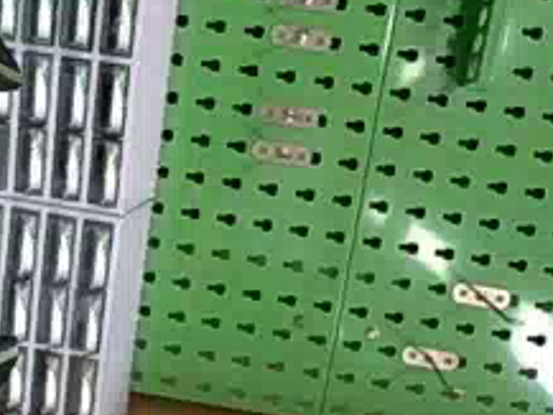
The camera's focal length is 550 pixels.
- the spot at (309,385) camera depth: 78.7 centimetres
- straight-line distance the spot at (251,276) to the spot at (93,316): 23.3 centimetres
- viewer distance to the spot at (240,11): 71.1 centimetres
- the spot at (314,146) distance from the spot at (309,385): 34.0 centimetres
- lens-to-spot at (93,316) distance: 60.7 centimetres
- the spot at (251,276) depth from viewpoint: 76.4 centimetres
